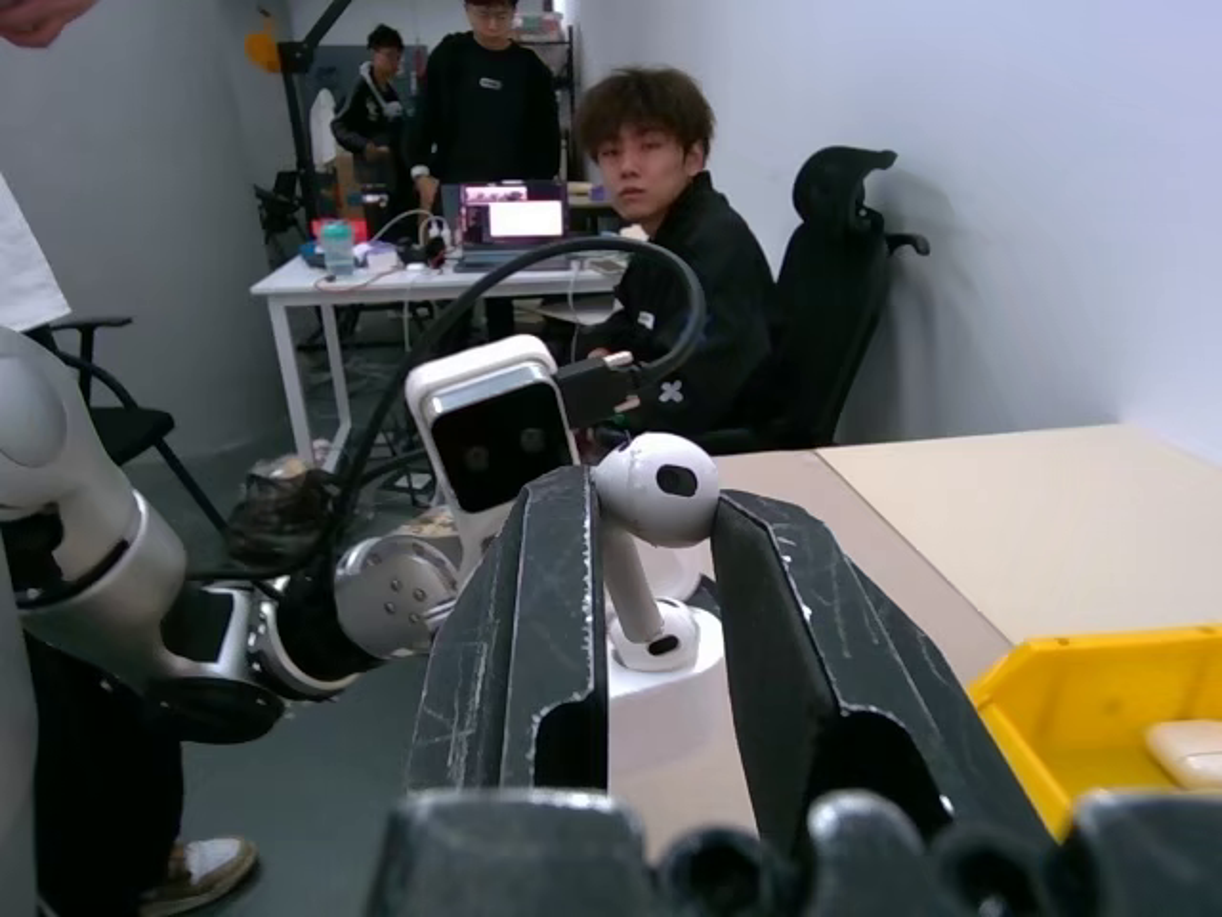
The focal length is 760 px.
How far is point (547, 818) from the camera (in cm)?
4.4
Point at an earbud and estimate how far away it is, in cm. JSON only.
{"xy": [659, 488], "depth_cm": 10.0}
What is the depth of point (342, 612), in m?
0.318
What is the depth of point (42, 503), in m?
0.258
